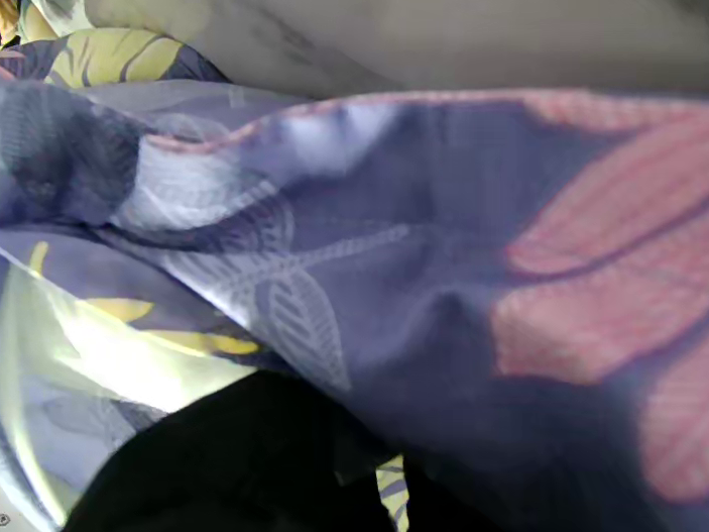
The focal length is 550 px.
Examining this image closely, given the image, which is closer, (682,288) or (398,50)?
(682,288)

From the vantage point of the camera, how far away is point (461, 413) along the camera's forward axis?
68mm

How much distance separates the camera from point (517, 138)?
65 millimetres

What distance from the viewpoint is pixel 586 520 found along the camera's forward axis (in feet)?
0.207

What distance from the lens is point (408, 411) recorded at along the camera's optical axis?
0.071 metres

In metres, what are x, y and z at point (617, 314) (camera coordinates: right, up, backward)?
(0.029, -0.005, -0.060)

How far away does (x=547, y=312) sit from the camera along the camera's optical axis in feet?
0.210

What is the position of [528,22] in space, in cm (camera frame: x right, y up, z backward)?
(2.2, 3.0, -6.8)

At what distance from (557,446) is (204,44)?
13.4cm

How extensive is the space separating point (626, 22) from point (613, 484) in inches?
1.98

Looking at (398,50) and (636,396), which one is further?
(398,50)

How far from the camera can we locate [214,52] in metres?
0.148

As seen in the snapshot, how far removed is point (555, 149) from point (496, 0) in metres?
0.021

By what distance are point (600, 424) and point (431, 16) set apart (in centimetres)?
5.9

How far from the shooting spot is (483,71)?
82 millimetres

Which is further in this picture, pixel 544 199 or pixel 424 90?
pixel 424 90

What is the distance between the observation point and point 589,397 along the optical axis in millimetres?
61

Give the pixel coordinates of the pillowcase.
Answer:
[357,273]
